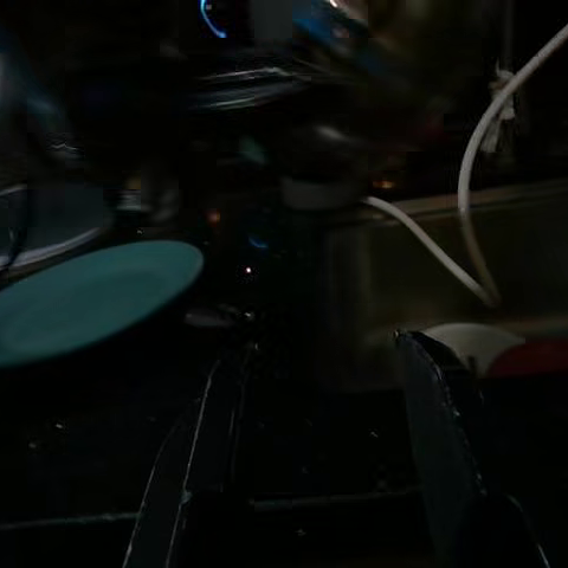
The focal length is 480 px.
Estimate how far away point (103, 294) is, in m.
0.403
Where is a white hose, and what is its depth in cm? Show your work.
Location: (375, 201)
Edge pixels: (370, 196), (489, 294)
Span in the image = sqrt((489 - 370)^2 + (294 - 196)^2) = 154 px
Real span ≈ 17.7 cm
Depth = focal length * real span / span in the image = 480 * 17.7 / 154 = 55.2 cm
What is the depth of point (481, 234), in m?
0.543
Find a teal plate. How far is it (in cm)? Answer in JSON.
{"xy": [75, 304], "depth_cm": 39.2}
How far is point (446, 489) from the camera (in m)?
0.075
